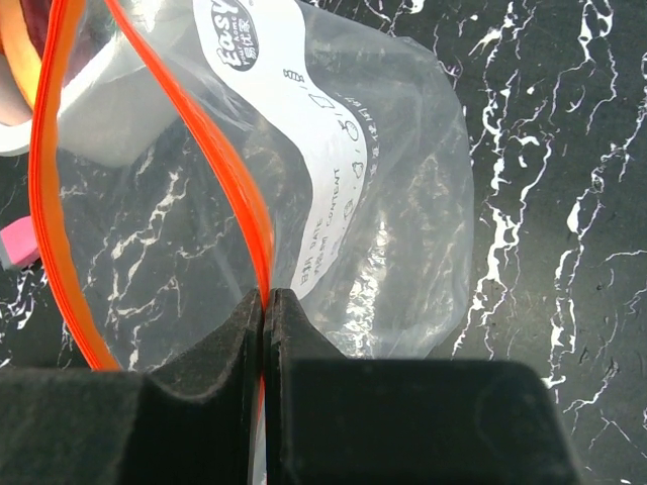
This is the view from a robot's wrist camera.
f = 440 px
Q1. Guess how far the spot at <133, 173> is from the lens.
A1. 17.6 in

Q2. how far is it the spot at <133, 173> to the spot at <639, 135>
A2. 18.5 in

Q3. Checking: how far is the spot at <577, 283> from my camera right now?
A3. 14.8 in

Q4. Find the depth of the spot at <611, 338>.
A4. 14.4 in

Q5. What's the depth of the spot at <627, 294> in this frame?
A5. 14.6 in

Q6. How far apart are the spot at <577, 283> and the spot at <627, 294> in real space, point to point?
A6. 1.4 in

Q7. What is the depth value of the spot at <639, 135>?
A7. 15.4 in

